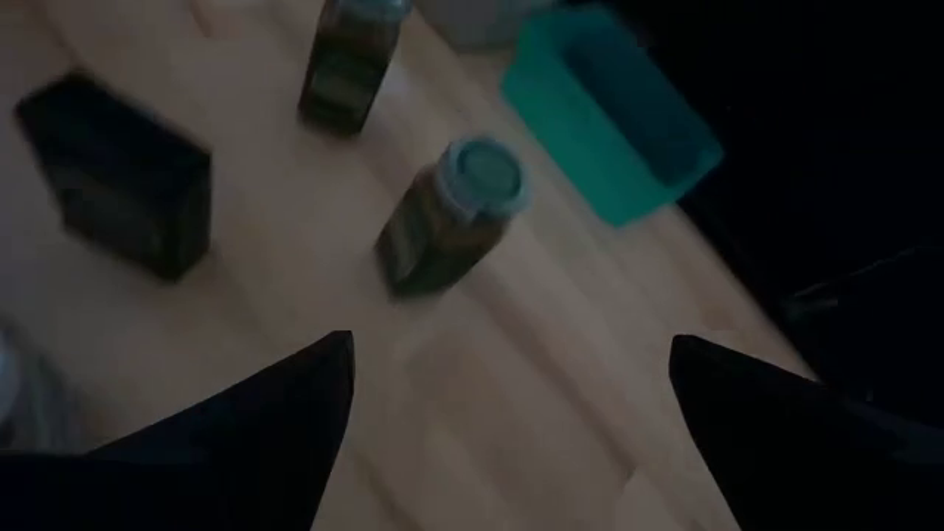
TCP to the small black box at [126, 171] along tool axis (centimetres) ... 8
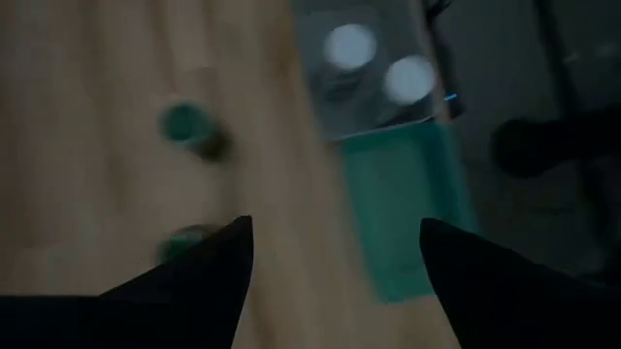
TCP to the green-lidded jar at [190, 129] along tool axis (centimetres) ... 19
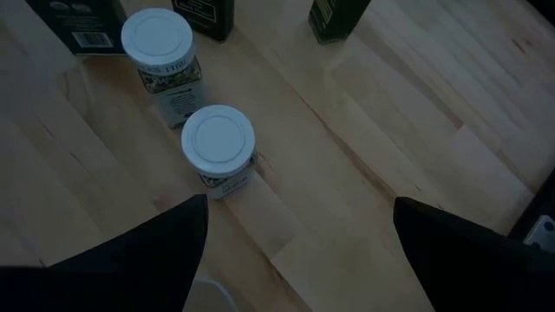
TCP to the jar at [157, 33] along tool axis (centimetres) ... 10
